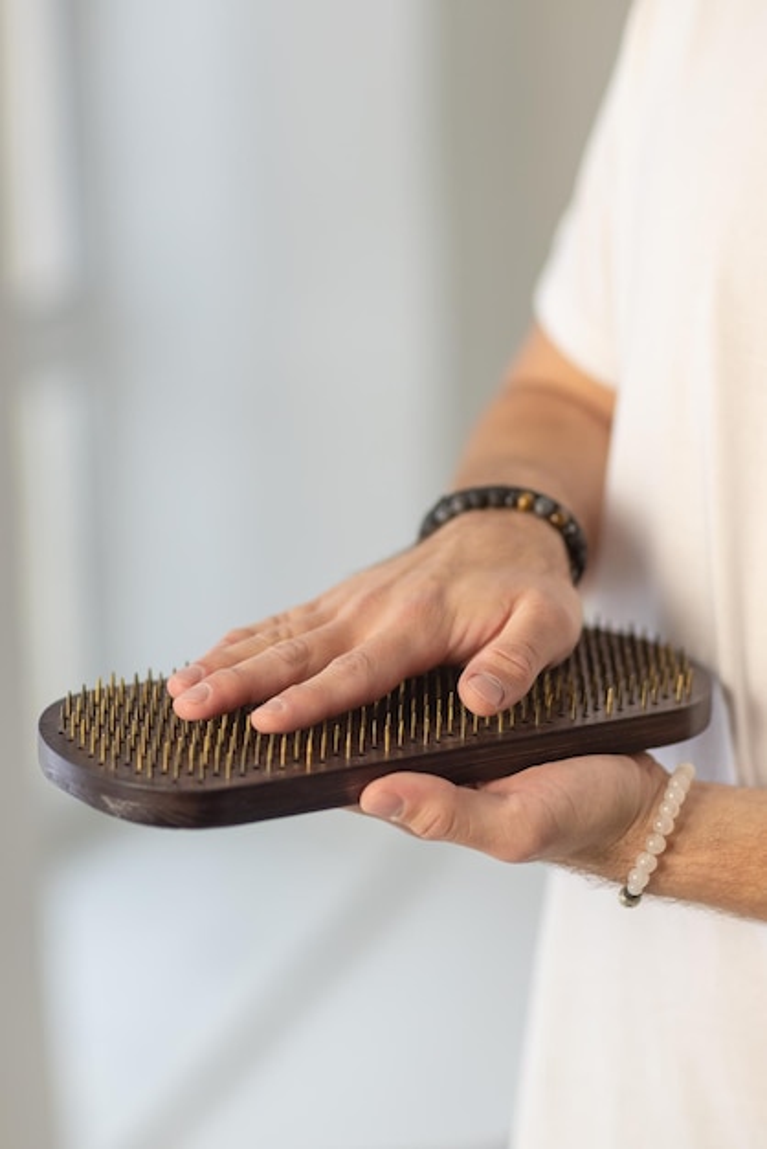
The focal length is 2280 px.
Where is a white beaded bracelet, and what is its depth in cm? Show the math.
Location: (657, 834)
Edges: (626, 905), (690, 762)
Span in pixels = √((690 - 626)² + (905 - 762)²) = 157 px
Actual span ≈ 6.5 cm
Depth = focal length · actual span / span in pixels = 2280 · 6.5 / 157 = 94.4 cm
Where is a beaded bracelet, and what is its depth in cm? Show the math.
Location: (512, 503)
Edges: (439, 500), (584, 535)
Span in pixels = √((584 - 439)² + (535 - 500)²) = 149 px
Actual span ≈ 7.1 cm
Depth = focal length · actual span / span in pixels = 2280 · 7.1 / 149 = 108.6 cm
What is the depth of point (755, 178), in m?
1.010
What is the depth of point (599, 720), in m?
0.940
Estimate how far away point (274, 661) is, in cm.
93.7
